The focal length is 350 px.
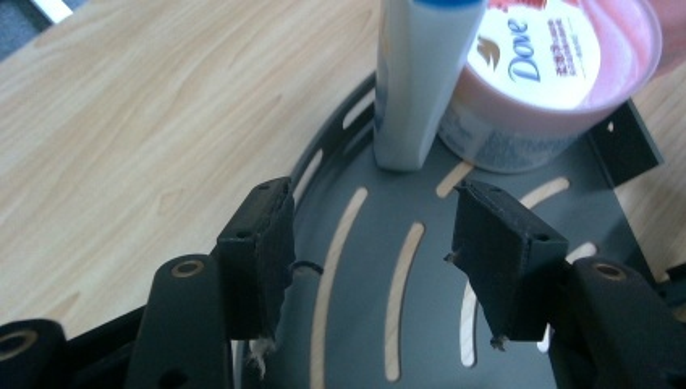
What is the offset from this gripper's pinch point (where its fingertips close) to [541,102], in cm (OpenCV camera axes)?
(7.6, -4.6, 3.9)

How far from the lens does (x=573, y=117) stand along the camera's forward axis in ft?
0.50

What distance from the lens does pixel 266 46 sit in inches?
10.22

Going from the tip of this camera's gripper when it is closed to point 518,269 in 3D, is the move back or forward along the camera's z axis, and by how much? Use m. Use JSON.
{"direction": "back", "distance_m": 0.038}

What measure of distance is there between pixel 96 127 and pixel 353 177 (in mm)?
185

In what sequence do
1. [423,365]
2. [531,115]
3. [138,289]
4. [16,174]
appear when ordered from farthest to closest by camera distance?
[16,174] → [138,289] → [423,365] → [531,115]

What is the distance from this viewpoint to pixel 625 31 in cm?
16.1

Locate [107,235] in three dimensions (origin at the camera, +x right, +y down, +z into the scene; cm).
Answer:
(-14.7, 2.6, 21.9)

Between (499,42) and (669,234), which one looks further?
(669,234)

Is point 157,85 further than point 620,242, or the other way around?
point 157,85

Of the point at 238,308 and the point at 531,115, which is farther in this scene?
the point at 531,115

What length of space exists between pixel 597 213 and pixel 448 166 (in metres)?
0.09

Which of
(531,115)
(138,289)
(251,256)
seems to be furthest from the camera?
(138,289)

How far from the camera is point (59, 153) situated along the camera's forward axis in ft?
0.79

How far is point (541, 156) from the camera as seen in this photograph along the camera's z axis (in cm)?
19.4

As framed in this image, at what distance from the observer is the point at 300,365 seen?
0.19m

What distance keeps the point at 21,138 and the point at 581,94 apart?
0.34m

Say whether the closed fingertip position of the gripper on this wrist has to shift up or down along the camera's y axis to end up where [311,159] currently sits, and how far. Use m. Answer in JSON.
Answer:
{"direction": "up", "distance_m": 0.026}

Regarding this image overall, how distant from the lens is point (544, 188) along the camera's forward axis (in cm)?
21.2

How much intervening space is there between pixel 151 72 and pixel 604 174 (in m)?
0.31

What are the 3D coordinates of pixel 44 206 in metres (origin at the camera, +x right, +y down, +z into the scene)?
(-0.194, 0.008, 0.227)

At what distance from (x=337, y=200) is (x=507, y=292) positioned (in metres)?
0.14

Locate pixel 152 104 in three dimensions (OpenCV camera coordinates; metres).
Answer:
(-0.134, -0.064, 0.248)

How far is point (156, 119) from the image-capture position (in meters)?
0.24

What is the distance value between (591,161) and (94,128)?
1.083 feet

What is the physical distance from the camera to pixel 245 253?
7.3cm

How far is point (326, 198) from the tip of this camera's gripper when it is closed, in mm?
106
